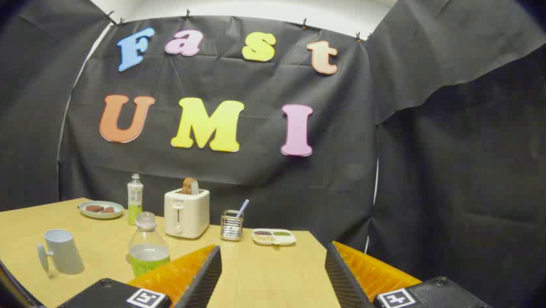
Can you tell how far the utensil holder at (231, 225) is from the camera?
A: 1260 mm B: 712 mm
B
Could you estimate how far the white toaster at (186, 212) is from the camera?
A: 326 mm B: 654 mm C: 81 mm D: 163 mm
B
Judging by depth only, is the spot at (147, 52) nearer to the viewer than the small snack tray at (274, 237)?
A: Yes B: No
B
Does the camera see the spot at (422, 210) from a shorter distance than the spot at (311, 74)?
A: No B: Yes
B
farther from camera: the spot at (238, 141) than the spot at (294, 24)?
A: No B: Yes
A
